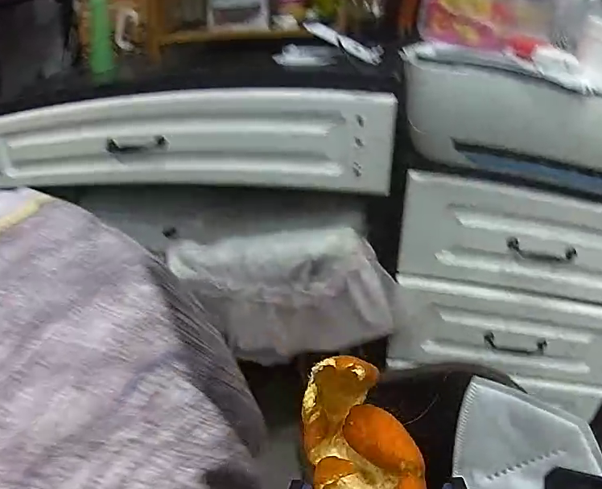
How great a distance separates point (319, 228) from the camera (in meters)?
0.709

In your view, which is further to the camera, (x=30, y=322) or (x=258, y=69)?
(x=258, y=69)

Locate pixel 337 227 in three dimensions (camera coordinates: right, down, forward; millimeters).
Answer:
(51, -25, 704)

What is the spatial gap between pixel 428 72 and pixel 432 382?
0.346 meters

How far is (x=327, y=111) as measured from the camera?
0.607 meters

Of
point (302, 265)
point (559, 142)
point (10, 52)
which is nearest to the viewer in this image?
point (559, 142)

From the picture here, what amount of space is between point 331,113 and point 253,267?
24.3 cm

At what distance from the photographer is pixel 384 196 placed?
669mm

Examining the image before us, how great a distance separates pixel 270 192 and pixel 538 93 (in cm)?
41.9

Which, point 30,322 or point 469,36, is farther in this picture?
point 469,36

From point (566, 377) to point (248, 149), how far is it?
1.994 ft

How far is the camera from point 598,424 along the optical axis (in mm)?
757

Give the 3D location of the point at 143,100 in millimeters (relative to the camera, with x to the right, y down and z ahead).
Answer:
(-222, -211, 658)

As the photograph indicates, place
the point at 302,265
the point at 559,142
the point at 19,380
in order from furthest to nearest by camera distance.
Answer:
the point at 302,265 > the point at 559,142 > the point at 19,380

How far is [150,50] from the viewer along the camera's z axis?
811 millimetres

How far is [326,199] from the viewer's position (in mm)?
723

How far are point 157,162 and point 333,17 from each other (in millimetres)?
383

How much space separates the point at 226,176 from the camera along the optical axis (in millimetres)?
687

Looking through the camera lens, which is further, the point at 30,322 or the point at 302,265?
the point at 302,265

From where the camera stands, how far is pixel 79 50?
0.920 m

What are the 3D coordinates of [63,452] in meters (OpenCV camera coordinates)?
(-0.088, 0.068, 0.153)

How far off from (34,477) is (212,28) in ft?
2.556

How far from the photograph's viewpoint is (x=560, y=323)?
66.2 cm
